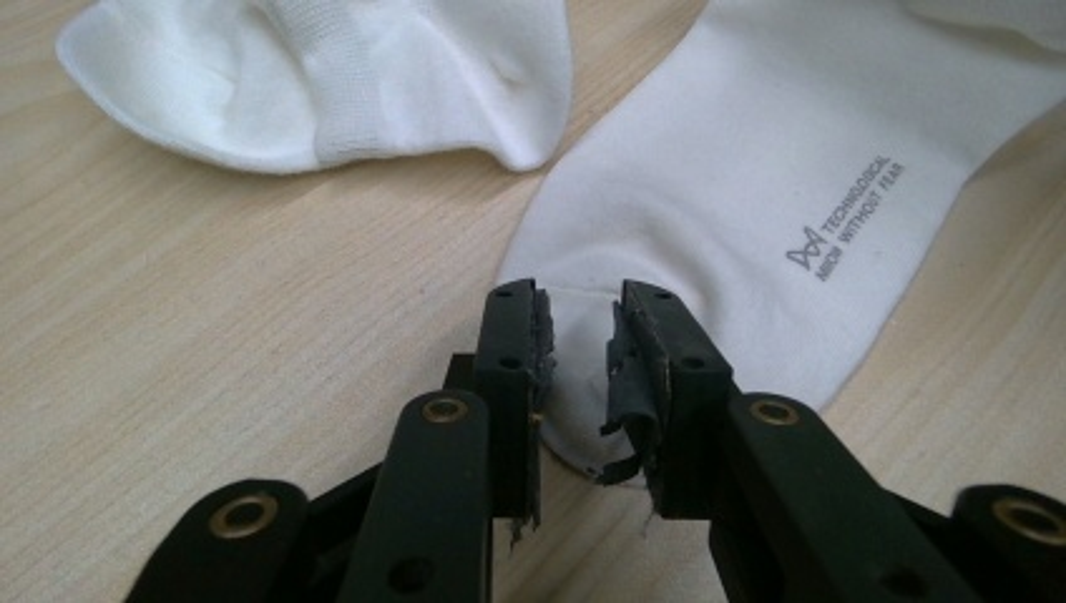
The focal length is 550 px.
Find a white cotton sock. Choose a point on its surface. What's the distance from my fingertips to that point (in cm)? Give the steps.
Where the fingertips would meet: pixel (579, 338), depth: about 11.4 cm
White cotton sock: pixel (282, 86), depth: about 13.3 cm
Forward = object depth - fingertip depth = 13.3 - 11.4 = 1.9 cm
Right of the fingertips: about -7.1 cm
Down from the fingertips: about -6.0 cm
Total distance = sqrt(forward^2 + right^2 + down^2) = sqrt(1.9^2 + (-7.1)^2 + (-6.0)^2) = 9.5 cm
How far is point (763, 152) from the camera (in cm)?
13.9
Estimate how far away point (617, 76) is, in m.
0.150
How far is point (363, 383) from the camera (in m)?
0.112
